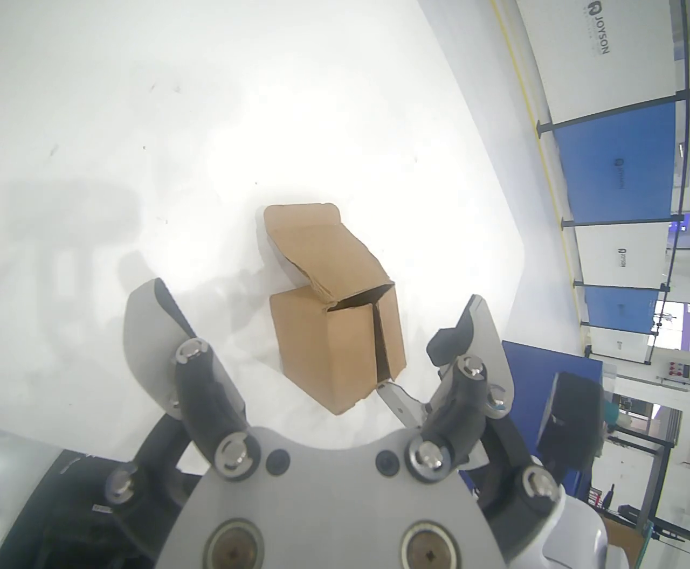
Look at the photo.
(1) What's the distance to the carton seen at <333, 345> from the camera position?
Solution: 18.1cm
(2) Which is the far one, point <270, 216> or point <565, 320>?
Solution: point <565, 320>
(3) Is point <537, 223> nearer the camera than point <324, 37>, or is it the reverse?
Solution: point <324, 37>
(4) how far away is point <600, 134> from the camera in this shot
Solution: 224.1cm
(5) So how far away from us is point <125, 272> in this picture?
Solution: 17.0cm
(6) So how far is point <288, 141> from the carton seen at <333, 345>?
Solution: 19.1cm
